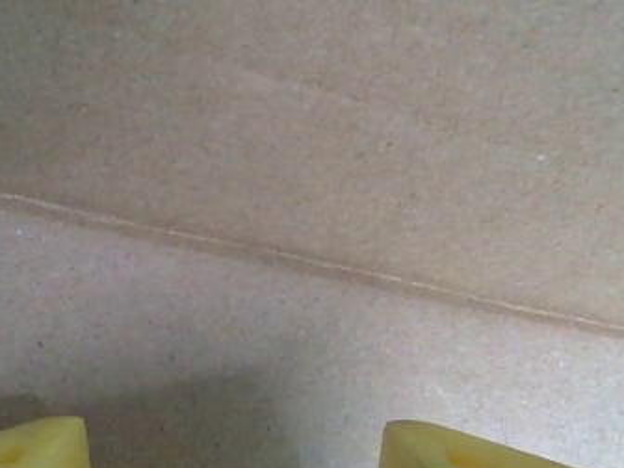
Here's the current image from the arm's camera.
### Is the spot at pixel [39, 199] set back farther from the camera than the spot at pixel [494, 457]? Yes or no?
yes

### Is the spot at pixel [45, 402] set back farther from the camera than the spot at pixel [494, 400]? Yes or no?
no

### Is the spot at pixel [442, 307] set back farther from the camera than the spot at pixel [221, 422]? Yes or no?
yes

